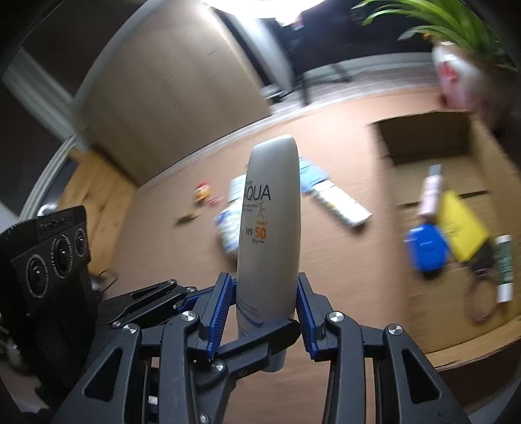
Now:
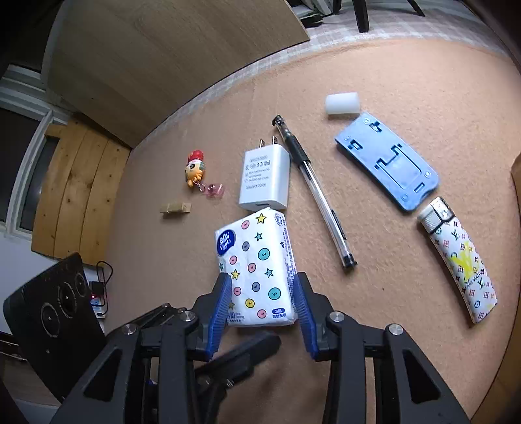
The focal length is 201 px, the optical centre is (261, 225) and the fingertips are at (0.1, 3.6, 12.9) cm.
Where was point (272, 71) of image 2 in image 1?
[250, 136]
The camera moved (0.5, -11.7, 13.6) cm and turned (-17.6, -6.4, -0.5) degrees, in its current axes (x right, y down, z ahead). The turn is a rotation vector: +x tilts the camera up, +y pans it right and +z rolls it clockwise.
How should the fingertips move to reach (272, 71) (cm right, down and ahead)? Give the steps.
Same point in image 1: (250, 136)
Lens distortion: too large to triangulate
Depth ≈ 20.5 cm
Right of the camera ≈ 1.4 cm
Down from the camera ≈ -20.1 cm
From the fingertips = (right, down, depth) - fingertips = (1.4, -20.1, 20.5) - (0.1, 3.6, 12.9) = (1.3, -23.7, 7.6) cm
Is that point where the fingertips would close? no
